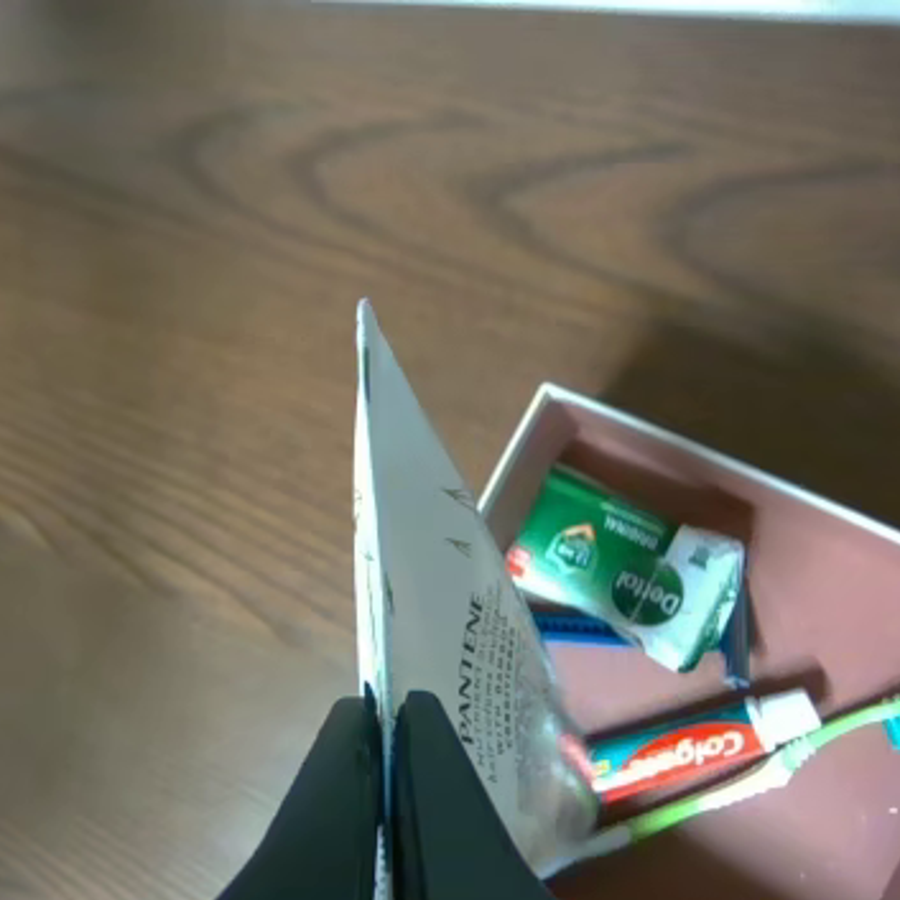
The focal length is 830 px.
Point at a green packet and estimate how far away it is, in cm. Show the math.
Position in the image: (610, 562)
Endpoints: (530, 515), (727, 617)
Size in pixels = sqrt((727 - 530)**2 + (617 - 515)**2) = 222 px
Real size ~ 8.8 cm
Distance = focal length * real size / size in pixels = 830 * 8.8 / 222 = 32.9 cm
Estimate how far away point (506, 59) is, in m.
0.427
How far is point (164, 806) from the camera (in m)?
0.441
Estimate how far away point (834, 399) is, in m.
0.349
